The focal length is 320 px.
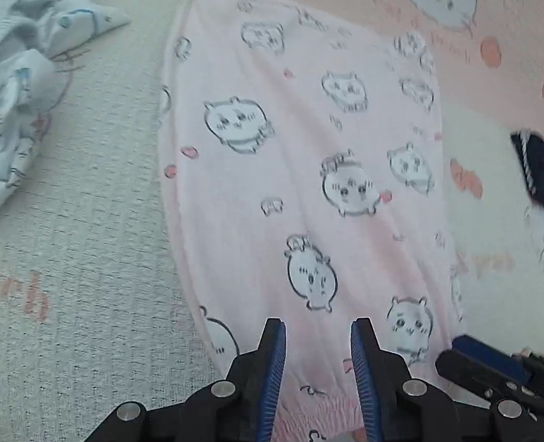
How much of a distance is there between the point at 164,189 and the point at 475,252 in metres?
0.266

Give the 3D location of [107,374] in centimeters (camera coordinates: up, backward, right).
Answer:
(-7.1, -12.7, -8.3)

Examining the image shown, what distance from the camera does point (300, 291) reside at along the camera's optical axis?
0.176 metres

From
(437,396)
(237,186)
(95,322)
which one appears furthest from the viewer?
(237,186)

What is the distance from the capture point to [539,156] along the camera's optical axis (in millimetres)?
376

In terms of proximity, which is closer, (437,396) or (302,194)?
(437,396)

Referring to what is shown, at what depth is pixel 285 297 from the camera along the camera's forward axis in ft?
0.565

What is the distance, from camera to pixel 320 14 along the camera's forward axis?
297mm

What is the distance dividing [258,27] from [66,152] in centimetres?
19.5

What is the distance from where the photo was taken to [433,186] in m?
0.252

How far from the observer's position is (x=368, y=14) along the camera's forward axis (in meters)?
0.333

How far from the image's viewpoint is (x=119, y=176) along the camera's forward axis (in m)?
0.165

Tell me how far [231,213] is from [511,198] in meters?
0.348

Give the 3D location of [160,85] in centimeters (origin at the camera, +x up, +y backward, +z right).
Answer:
(9.2, -19.5, -7.9)

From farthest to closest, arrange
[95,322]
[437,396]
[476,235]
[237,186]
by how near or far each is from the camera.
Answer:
[476,235]
[237,186]
[95,322]
[437,396]

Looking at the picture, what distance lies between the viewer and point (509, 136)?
1.242ft

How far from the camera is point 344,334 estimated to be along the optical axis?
173mm

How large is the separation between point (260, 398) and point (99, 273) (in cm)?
11.3

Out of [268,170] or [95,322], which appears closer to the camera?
[95,322]

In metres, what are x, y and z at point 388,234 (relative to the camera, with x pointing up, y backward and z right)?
(-0.009, -0.208, 0.079)

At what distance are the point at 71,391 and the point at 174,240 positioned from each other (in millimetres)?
97

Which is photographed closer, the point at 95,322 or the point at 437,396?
the point at 437,396

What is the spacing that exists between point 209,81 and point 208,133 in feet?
0.154
